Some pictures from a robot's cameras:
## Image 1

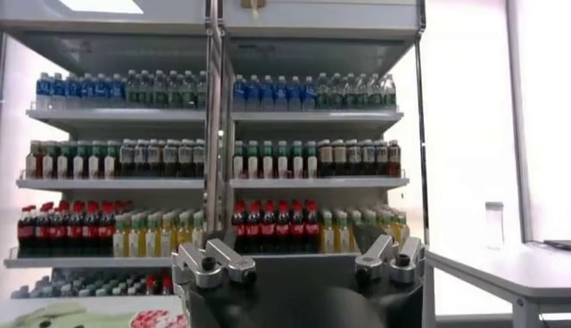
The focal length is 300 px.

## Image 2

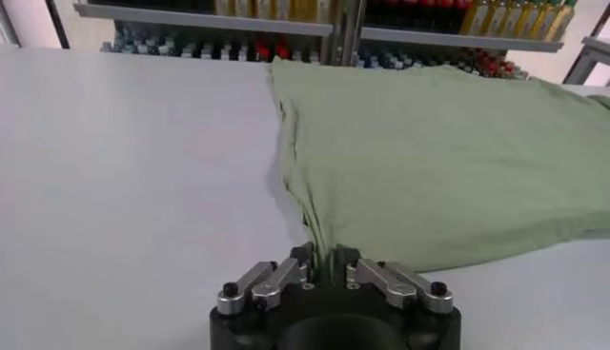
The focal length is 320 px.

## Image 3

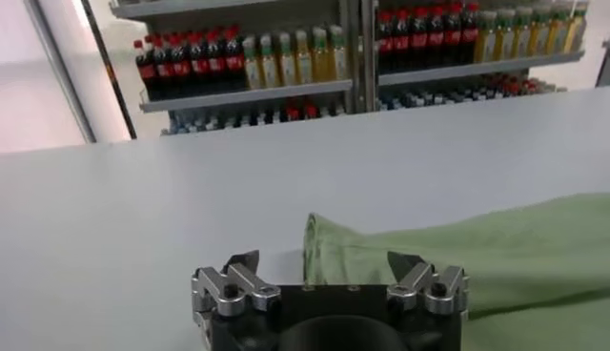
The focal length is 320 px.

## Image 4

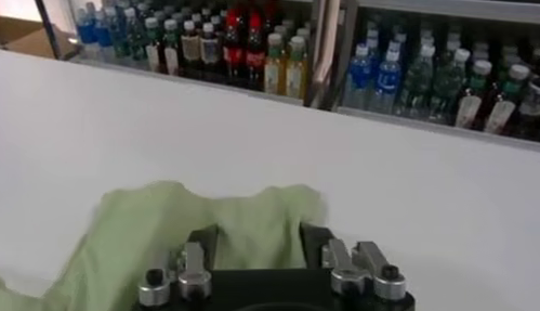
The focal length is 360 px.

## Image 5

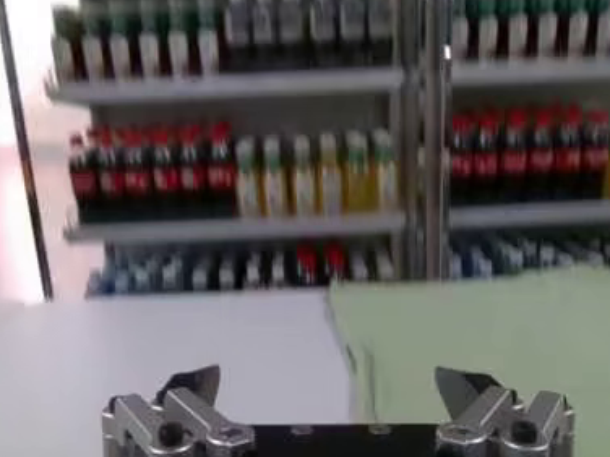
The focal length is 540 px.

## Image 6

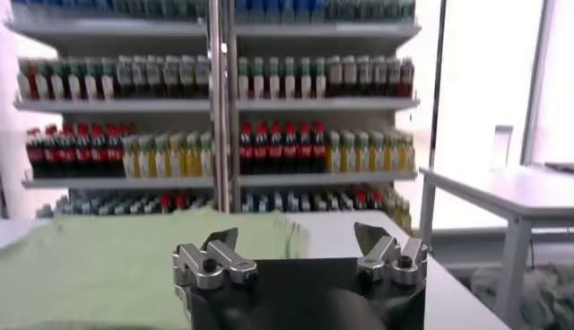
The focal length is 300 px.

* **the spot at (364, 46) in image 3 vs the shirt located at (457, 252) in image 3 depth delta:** 0.87 metres
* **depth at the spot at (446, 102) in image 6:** 2.03 metres
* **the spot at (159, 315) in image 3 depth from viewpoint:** 0.26 metres
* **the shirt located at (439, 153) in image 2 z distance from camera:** 0.38 metres
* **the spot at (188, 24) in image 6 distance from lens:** 1.11 metres
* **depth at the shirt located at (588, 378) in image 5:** 0.40 metres
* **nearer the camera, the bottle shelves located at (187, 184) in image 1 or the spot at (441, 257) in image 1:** the spot at (441, 257) in image 1
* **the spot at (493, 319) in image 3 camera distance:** 0.23 metres
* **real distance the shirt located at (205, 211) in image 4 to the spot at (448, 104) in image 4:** 0.94 metres
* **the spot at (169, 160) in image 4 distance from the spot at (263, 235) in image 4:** 0.10 metres
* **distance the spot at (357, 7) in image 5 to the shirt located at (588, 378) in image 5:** 0.80 metres
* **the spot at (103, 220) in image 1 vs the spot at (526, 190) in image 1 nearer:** the spot at (103, 220) in image 1
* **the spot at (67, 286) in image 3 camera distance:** 0.30 metres
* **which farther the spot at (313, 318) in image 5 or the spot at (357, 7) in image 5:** the spot at (357, 7) in image 5
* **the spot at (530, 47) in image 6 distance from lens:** 1.95 metres
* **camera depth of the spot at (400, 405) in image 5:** 0.38 metres
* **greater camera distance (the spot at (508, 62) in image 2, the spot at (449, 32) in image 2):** the spot at (508, 62) in image 2
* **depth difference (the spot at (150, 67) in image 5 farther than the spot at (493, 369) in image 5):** 0.60 metres
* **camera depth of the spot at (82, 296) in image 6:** 0.31 metres
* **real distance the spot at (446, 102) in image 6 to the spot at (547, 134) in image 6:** 0.80 metres
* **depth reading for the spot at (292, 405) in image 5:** 0.38 metres
